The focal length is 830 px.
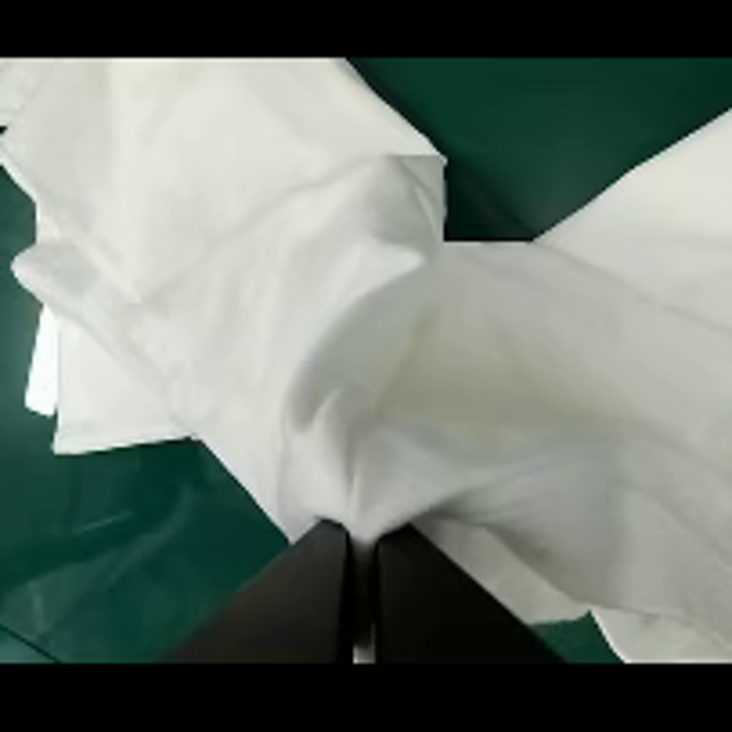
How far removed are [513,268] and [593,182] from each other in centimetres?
5.9

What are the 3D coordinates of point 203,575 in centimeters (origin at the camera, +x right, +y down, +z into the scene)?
(-9.3, 12.0, 46.3)

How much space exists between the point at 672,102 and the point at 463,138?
3.49 inches

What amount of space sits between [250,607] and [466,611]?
3.1cm

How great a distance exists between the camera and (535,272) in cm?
34.1

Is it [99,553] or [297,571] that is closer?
[297,571]

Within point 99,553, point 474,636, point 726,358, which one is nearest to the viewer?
point 474,636

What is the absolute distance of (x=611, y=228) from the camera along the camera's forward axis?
13.69 inches

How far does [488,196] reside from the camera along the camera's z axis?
0.385 meters

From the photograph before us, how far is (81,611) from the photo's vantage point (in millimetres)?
510

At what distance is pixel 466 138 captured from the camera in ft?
1.278

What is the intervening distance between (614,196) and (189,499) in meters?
0.277

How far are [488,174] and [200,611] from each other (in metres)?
0.284

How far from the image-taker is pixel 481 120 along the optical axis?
38.7 cm

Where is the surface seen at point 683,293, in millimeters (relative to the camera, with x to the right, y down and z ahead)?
(124, -28, 335)

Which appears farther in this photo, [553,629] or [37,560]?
[37,560]

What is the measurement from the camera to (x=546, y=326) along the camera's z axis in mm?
333

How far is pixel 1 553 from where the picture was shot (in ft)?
1.791

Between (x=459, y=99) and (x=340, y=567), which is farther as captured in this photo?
(x=459, y=99)

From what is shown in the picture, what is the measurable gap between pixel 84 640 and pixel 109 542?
69mm

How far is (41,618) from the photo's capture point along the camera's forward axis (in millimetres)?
527

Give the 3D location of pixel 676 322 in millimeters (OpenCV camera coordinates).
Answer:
(120, -17, 331)

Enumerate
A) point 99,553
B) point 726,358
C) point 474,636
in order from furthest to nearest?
1. point 99,553
2. point 726,358
3. point 474,636
